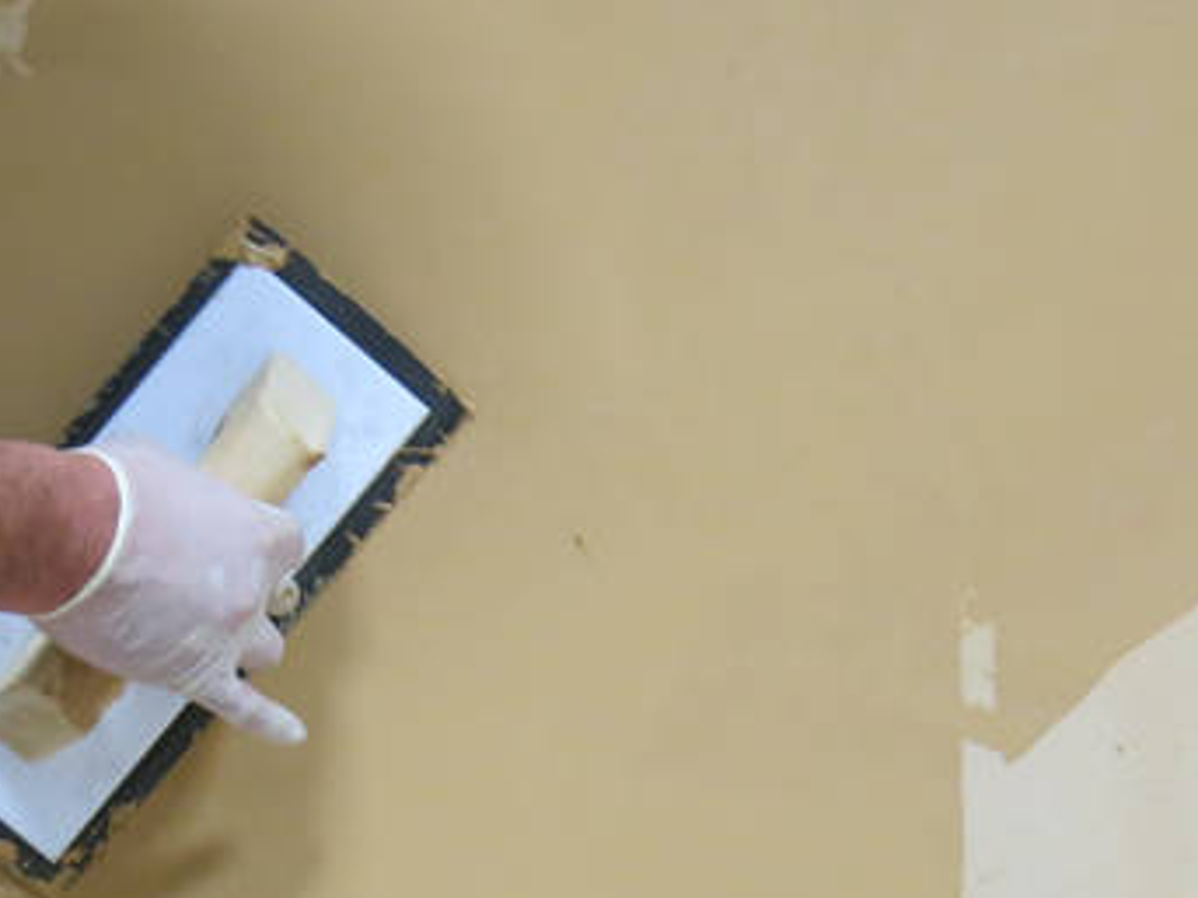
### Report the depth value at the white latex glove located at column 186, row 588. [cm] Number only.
152

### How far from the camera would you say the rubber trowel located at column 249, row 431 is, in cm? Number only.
158

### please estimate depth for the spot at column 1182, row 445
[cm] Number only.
164

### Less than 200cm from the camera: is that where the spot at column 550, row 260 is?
yes

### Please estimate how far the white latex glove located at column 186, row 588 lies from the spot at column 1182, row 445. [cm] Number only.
44

